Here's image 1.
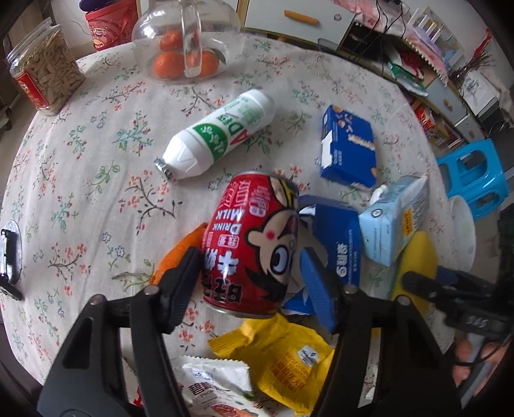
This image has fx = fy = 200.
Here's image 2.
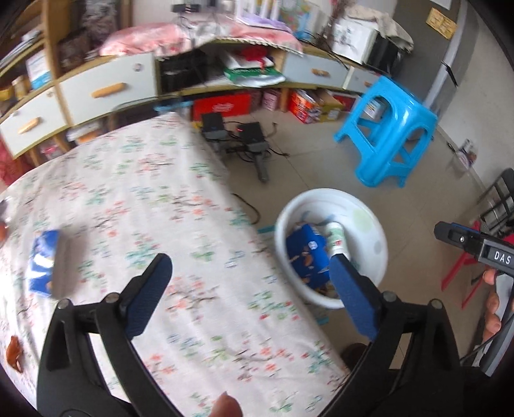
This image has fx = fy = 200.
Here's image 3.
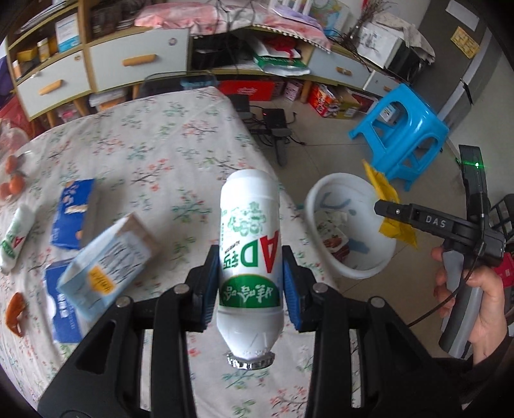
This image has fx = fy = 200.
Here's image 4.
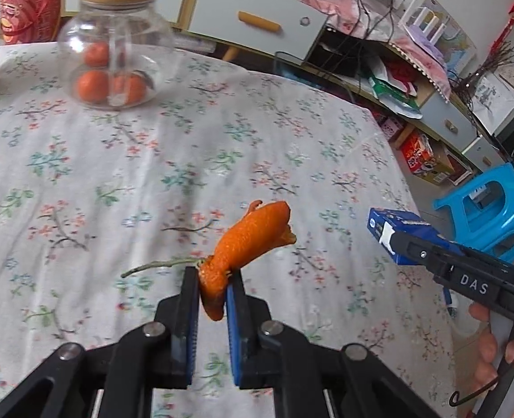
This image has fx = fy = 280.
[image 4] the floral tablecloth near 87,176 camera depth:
8.1 in.
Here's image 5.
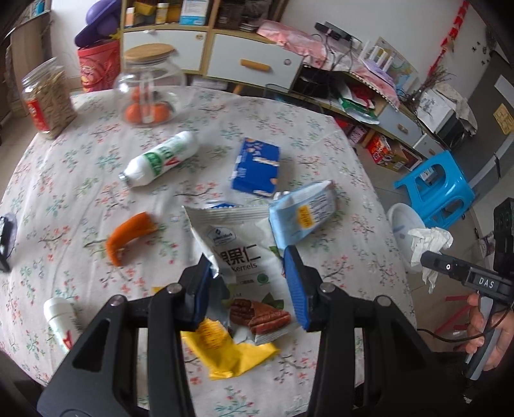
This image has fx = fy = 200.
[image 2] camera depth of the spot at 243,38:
22.8 in.
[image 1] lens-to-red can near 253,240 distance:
4.1 in.
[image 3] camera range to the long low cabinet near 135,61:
18.6 in.
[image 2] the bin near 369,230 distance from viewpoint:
11.7 in.
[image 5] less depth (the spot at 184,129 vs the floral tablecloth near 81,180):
The floral tablecloth near 81,180.
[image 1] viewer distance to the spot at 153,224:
5.7 in.
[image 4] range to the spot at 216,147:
11.3 in.
